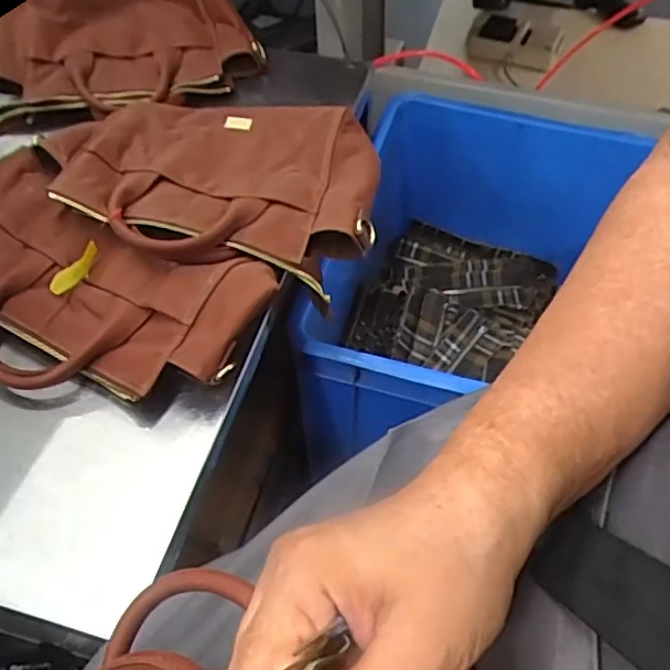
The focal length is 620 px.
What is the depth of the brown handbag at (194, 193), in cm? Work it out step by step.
Endpoints: (55, 133), (371, 248)
Real span ≈ 31.7 cm
Span in pixels = sqrt((371 - 55)^2 + (248 - 133)^2) = 336 px
Distance = focal length * real span / span in pixels = 620 * 31.7 / 336 = 58.5 cm
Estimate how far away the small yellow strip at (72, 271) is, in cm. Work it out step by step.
Endpoints: (51, 293), (97, 249)
Real span ≈ 5.3 cm
Span in pixels = sqrt((97 - 51)^2 + (293 - 249)^2) = 64 px
Distance = focal length * real span / span in pixels = 620 * 5.3 / 64 = 51.3 cm
